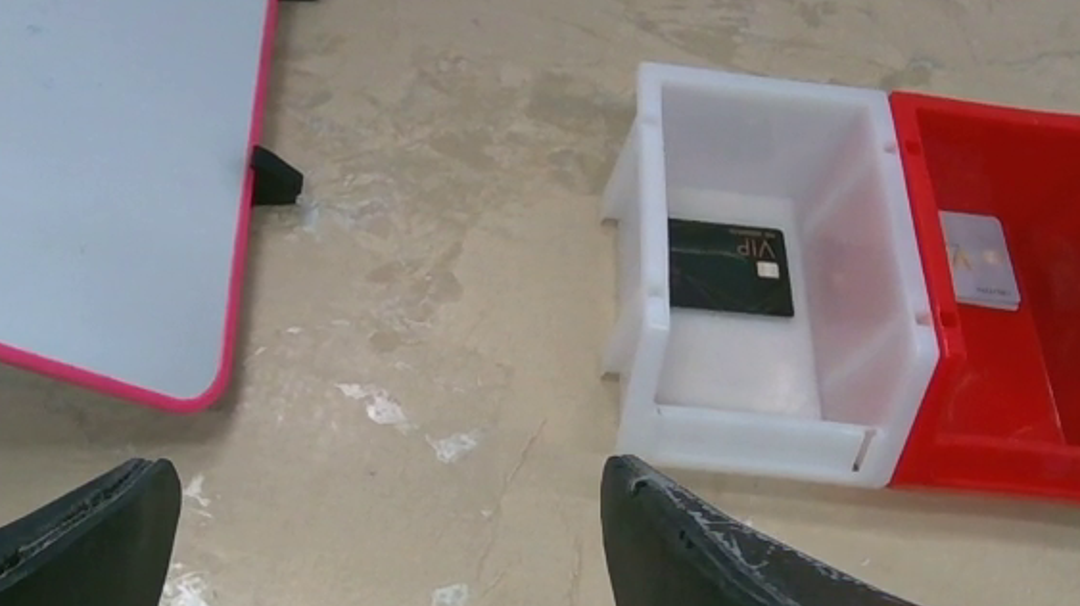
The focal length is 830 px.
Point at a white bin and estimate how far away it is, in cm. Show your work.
Position in the image: (770, 154)
Edges: (751, 473), (790, 82)
Size in the image = sqrt((790 - 751)^2 + (473 - 82)^2) = 393 px
Physical size ≈ 18.7 cm
Distance from the camera = focal length * physical size / size in the image = 830 * 18.7 / 393 = 39.5 cm
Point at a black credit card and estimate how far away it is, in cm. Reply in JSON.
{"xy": [729, 259], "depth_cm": 43.0}
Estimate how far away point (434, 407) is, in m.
0.389
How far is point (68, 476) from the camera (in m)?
0.364
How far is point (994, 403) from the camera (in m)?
0.405
